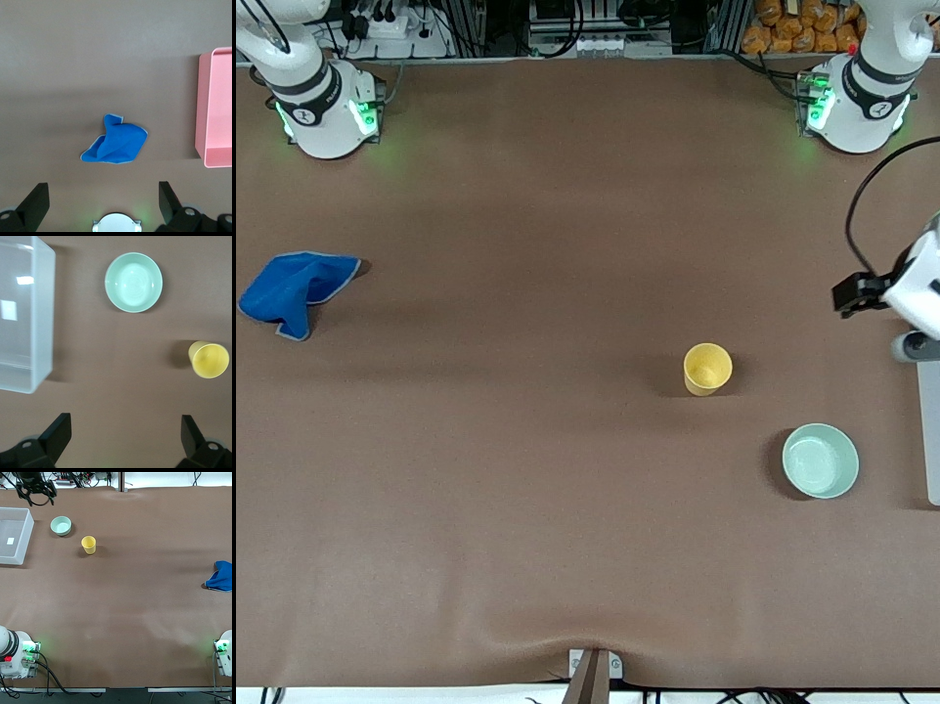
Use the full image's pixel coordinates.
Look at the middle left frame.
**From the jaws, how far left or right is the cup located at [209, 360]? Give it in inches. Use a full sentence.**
The side offset from the fingertips to the cup located at [209, 360] works out to 7.3 in to the right.

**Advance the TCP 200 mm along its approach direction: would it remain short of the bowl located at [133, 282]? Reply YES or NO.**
YES

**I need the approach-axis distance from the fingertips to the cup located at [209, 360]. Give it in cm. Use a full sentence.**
Along the gripper's pointing direction, the cup located at [209, 360] lies ahead of the fingertips by 29.7 cm.

